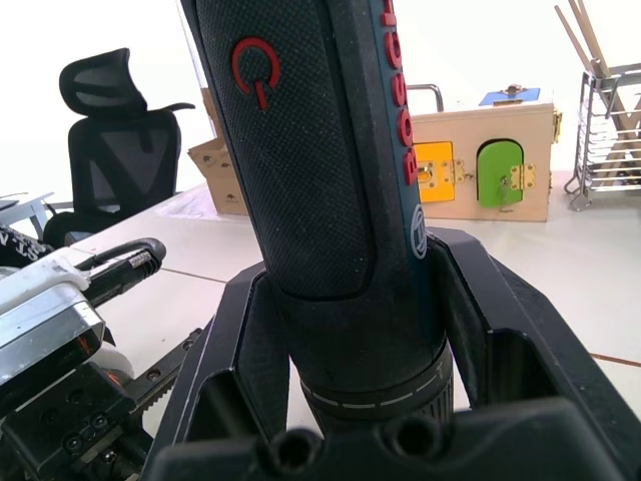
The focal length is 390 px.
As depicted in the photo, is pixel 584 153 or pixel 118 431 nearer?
pixel 118 431

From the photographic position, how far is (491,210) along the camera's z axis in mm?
444

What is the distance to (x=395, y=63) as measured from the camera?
0.07m

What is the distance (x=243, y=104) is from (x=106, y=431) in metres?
0.13

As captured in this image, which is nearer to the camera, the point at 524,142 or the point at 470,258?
the point at 470,258

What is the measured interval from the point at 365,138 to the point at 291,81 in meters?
0.01

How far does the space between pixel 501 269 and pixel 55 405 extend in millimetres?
153

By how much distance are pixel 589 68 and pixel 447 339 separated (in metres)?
0.46

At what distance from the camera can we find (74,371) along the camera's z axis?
0.473 ft

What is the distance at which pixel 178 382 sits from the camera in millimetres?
63

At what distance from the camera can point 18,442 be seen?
0.420 feet

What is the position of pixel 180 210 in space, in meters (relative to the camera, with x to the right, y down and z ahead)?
(-0.244, -0.050, 0.673)

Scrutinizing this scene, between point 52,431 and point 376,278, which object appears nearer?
point 376,278

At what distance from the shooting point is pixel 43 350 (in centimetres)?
12.3

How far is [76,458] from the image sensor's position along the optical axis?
133mm

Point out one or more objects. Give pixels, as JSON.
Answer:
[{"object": "black office chair", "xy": [115, 105]}]

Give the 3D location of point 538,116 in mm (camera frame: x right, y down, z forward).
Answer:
(213, -123, 387)

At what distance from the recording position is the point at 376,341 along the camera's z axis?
78mm
